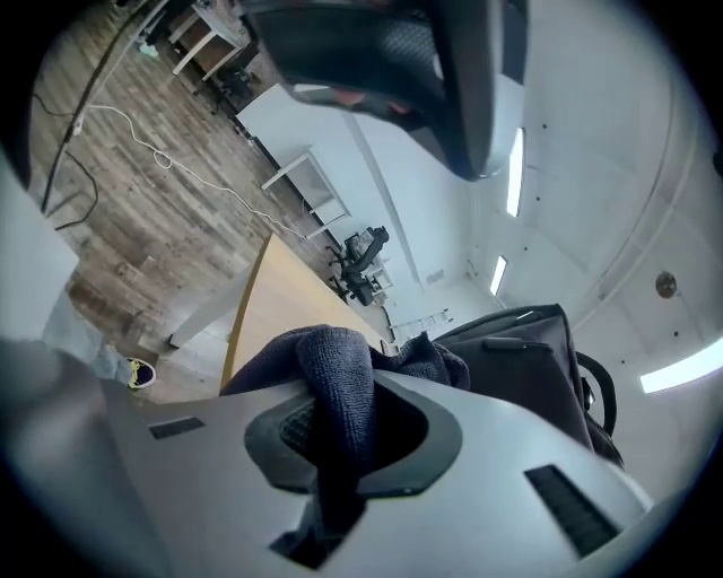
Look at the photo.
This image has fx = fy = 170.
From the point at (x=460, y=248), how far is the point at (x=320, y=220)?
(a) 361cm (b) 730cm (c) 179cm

(a) 361cm

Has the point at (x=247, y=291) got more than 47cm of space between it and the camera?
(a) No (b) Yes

(a) No

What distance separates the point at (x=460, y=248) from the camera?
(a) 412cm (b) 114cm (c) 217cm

(a) 412cm

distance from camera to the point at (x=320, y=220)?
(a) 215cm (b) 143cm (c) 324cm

(c) 324cm

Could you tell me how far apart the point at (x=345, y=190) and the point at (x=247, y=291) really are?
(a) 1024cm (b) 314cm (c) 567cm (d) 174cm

(b) 314cm

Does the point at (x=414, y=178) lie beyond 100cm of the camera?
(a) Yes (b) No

(a) Yes

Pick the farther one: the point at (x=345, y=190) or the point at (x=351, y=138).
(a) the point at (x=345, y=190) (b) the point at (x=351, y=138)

(a) the point at (x=345, y=190)

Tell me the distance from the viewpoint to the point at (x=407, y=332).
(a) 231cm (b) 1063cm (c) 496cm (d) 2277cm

(c) 496cm

